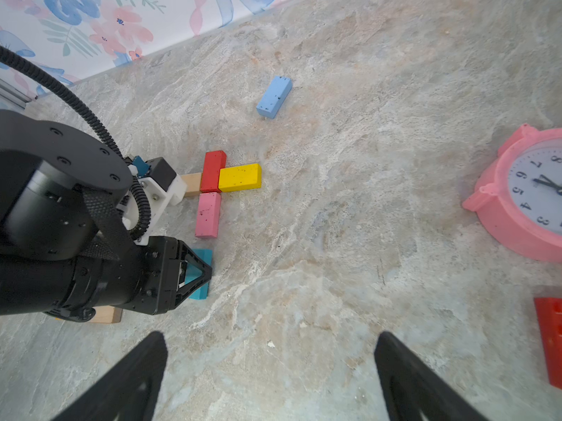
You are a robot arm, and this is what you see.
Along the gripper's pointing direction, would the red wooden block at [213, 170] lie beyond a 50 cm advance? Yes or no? No
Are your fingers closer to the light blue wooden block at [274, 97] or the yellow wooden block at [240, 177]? The yellow wooden block
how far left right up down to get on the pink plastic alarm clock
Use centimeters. Right 24.5 cm, then up 0.5 cm
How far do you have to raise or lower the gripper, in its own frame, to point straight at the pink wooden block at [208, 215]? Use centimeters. Down 6.7 cm
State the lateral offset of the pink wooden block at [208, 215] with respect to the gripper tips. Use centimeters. Left 9.4 cm
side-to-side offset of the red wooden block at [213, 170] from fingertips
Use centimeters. Left 9.3 cm
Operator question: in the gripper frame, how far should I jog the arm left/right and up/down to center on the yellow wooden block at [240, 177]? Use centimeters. Left 4.9 cm, then down 2.4 cm
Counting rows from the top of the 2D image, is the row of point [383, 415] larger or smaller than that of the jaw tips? Larger
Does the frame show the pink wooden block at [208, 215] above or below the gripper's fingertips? Above
